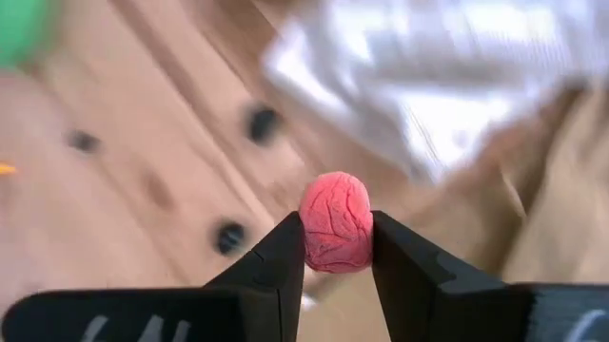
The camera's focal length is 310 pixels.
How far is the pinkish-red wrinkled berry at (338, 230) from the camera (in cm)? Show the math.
Real span ≈ 3.2 cm
Edge pixels: (330, 173), (344, 273)
Span in pixels = √((344 − 330)² + (273 − 173)²) = 101 px
Distance = focal length × real span / span in pixels = 310 × 3.2 / 101 = 9.8 cm
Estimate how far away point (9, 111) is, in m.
0.269
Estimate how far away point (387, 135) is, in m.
0.201
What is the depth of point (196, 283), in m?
0.236
